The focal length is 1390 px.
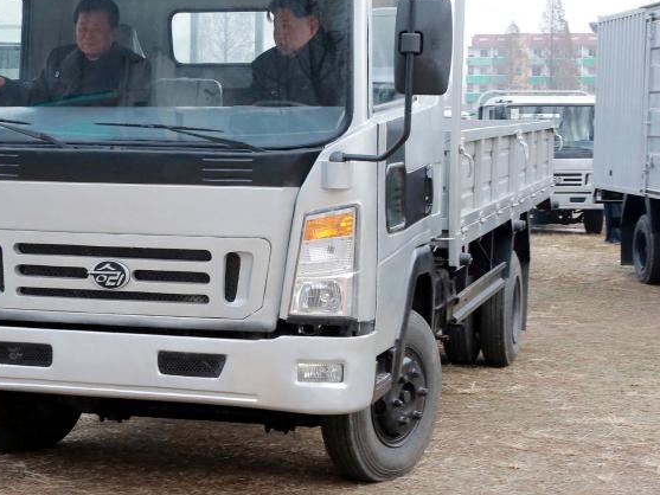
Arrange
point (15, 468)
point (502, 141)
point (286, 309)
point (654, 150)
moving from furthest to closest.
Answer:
point (654, 150) → point (502, 141) → point (15, 468) → point (286, 309)

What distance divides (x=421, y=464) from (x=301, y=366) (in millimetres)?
1644

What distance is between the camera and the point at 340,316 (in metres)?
5.59

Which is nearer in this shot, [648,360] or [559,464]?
[559,464]

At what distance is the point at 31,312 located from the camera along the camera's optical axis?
19.1ft

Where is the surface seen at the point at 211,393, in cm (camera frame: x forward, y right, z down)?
(562, -48, 59)

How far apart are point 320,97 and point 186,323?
1.08 metres

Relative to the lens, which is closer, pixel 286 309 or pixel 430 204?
pixel 286 309

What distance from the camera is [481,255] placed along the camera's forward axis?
9.22 metres

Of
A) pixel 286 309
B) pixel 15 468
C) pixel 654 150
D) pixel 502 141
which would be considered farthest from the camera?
pixel 654 150

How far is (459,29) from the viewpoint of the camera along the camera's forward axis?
23.3ft

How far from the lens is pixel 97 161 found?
562cm

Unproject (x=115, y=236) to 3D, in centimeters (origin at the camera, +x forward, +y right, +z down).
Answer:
(569, -89, -5)

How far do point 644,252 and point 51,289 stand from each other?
36.5 ft

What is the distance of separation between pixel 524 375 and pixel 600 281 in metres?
6.47

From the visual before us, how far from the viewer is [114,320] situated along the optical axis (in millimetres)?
5742

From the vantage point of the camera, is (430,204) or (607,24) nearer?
(430,204)

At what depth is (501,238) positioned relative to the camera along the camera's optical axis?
9884 mm

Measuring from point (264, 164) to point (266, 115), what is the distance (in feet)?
0.84

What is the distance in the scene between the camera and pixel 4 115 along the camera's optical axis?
230 inches

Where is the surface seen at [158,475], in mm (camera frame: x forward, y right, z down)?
(6689, -829, 1100)

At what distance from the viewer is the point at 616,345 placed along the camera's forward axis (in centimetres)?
1123

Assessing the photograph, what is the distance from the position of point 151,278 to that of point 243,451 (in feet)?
5.94
